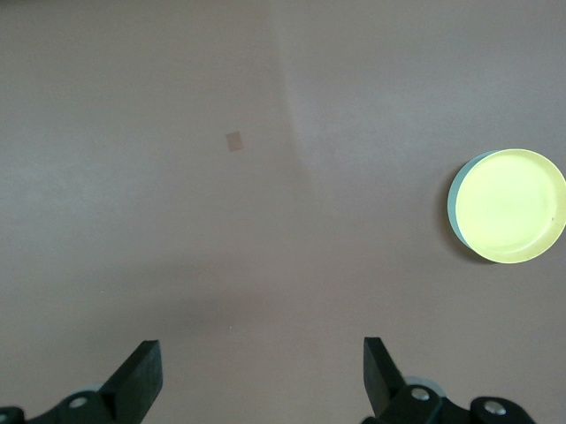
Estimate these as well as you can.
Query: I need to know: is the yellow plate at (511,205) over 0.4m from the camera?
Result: Yes
